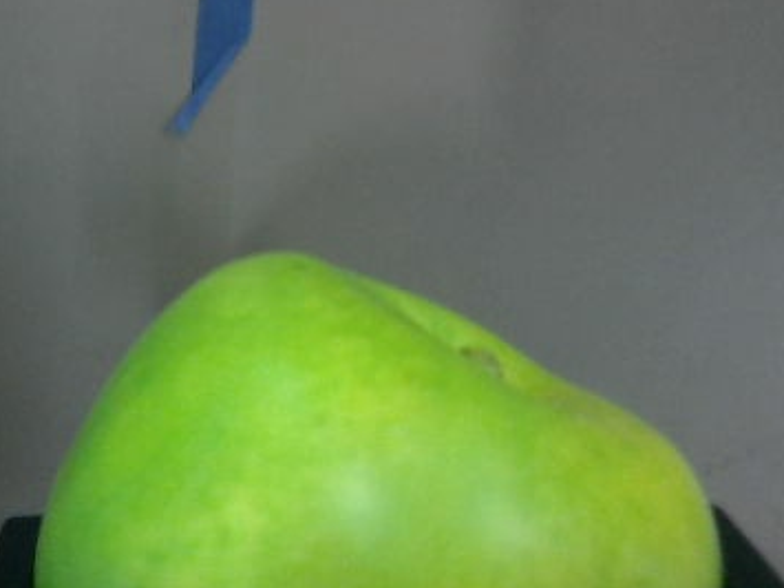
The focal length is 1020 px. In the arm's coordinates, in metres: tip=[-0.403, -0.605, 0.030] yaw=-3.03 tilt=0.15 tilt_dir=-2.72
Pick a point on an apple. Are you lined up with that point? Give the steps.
Apple: at (325, 491)
Going straight down, the gripper lands at: (354, 537)
Gap right in the image ~ -0.010 m
Gap up in the image ~ 0.021 m
Image right, in the arm's axes = (cos(yaw), sin(yaw)) = (cos(-3.03), sin(-3.03)) = (-0.994, -0.111)
Image up, in the arm's axes = (-sin(yaw), cos(yaw)) = (0.111, -0.994)
Move = gap right * image right + gap up * image up = -0.010 * (-0.994, -0.111) + 0.021 * (0.111, -0.994) = (0.012, -0.020) m
New position = tip + move = (-0.403, -0.605) + (0.012, -0.020) = (-0.391, -0.625) m
Length of the move = sqrt(0.012**2 + (-0.020)**2) = 0.023 m
Lined up (within 0.02 m)? 0.023 >= 0.02, so no
